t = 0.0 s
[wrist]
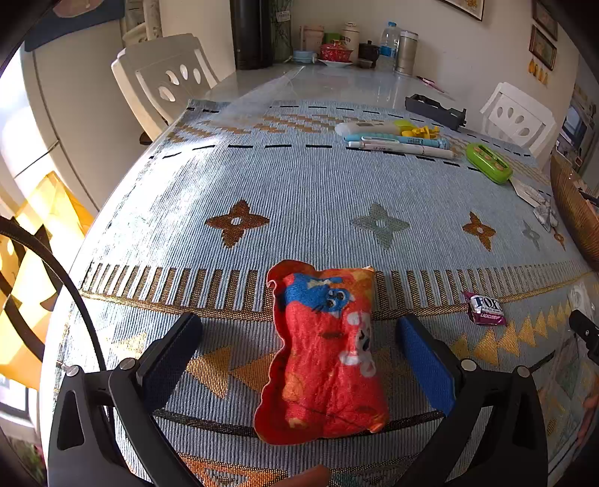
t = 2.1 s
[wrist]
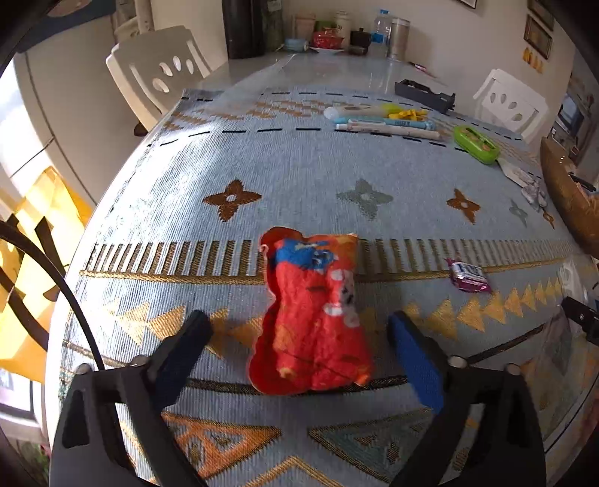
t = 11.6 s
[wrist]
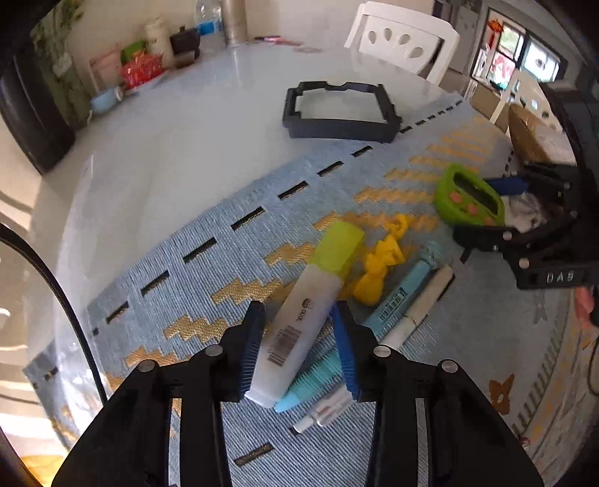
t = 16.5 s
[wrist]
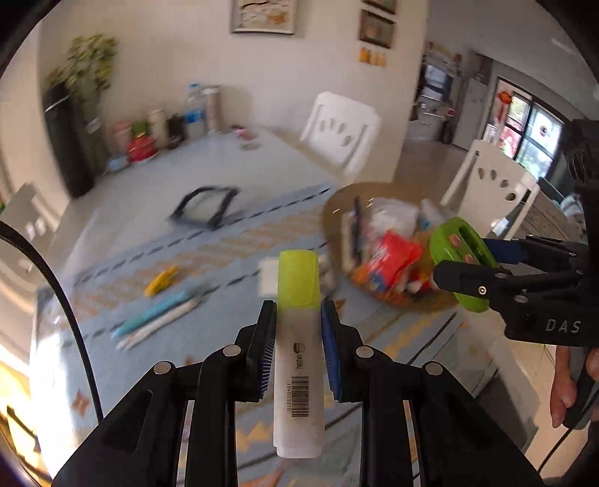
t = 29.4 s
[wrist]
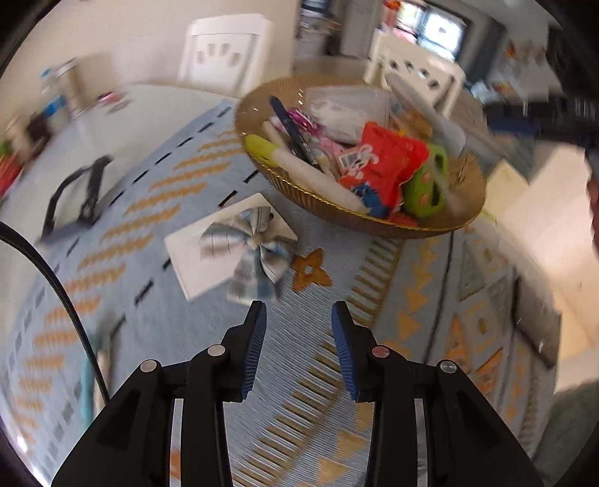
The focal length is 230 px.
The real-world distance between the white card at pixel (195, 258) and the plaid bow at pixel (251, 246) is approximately 5 cm.
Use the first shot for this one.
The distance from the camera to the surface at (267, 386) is 8 cm.
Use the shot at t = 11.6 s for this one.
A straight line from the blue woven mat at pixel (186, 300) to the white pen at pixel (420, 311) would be 14 cm long.
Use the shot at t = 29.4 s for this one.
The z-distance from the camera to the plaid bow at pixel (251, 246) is 17 cm.
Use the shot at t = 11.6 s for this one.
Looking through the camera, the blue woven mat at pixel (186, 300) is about 13 cm away.
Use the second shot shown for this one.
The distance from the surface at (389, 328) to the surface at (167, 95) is 56 cm.
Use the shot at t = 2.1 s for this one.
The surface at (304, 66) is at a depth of 40 cm.
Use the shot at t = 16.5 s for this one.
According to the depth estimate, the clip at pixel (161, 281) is 29 cm from the camera.
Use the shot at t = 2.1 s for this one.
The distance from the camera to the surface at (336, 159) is 19 cm.
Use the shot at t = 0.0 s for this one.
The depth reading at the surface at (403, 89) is 43 cm.
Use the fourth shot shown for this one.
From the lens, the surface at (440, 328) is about 28 cm away.
